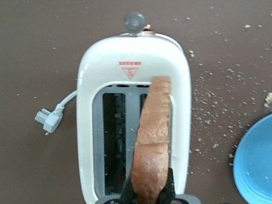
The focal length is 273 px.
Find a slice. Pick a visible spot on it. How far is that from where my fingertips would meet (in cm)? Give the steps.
Where the fingertips would meet: at (150, 183), depth ≈ 16.4 cm
Slice: at (152, 148), depth ≈ 14.5 cm
Ahead = object depth - fingertip depth = 14.5 - 16.4 = -1.9 cm
Right of the fingertips ≈ 0.2 cm
Down from the fingertips ≈ -2.6 cm
Total distance = √(ahead² + right² + down²) = √((-1.9)² + 0.2² + (-2.6)²) = 3.2 cm
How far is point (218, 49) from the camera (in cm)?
45.0
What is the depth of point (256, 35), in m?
0.447
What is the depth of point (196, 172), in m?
0.487
